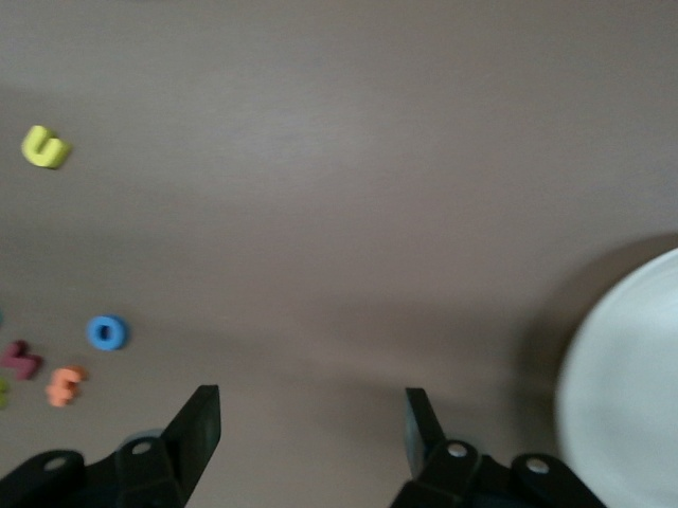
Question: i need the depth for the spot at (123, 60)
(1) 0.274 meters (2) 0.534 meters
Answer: 1

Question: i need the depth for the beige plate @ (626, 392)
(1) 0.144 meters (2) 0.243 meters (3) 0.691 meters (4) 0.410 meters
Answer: 2

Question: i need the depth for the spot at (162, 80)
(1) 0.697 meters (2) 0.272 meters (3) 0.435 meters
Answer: 2

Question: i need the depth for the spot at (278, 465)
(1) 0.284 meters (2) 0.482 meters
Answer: 1

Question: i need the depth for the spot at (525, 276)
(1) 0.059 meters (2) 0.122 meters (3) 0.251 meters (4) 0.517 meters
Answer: 3

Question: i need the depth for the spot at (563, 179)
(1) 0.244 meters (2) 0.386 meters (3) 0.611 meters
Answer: 1

